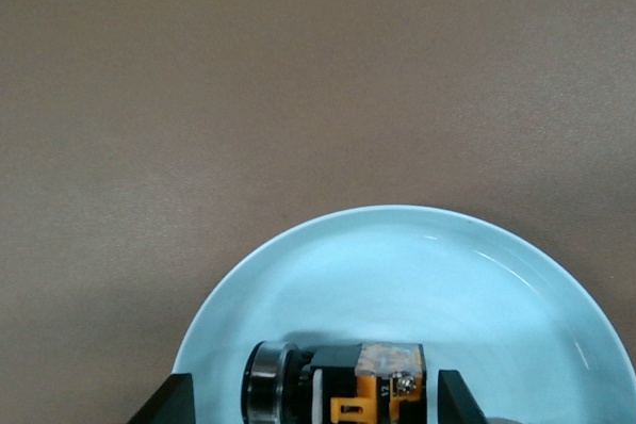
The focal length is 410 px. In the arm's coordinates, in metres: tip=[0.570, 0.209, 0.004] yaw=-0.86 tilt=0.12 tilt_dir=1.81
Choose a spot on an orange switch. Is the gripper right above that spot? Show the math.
Orange switch: at (341, 402)
Where the gripper would land: (318, 380)
Offset right in the picture ~ 0.012 m
Offset up in the picture ~ 0.000 m
Picture right, in the arm's axes = (cos(yaw), sin(yaw)) = (cos(-0.86), sin(-0.86)) = (0.652, -0.758)
Picture up, in the arm's axes = (-sin(yaw), cos(yaw)) = (0.758, 0.652)
Move = offset right * picture right + offset up * picture up = 0.012 * (0.652, -0.758) + 0.000 * (0.758, 0.652) = (0.008, -0.009) m
Goal = tip + move = (0.570, 0.209) + (0.008, -0.009) = (0.578, 0.200) m
Length of the move = sqrt(0.008**2 + (-0.009)**2) = 0.012 m
Lined up (within 0.02 m)? 0.012 < 0.02, so yes
